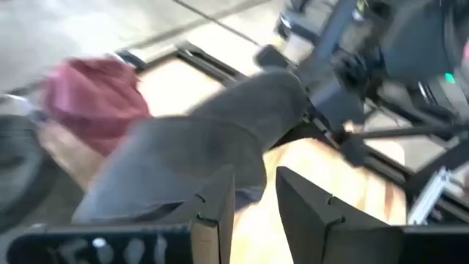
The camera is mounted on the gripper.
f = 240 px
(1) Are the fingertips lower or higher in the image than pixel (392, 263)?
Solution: Higher
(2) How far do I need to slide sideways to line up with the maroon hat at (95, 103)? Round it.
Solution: Left: 0.23 m
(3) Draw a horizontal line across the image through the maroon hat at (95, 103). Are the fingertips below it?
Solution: Yes
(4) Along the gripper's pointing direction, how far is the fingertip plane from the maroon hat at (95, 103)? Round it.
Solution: Approximately 0.26 m
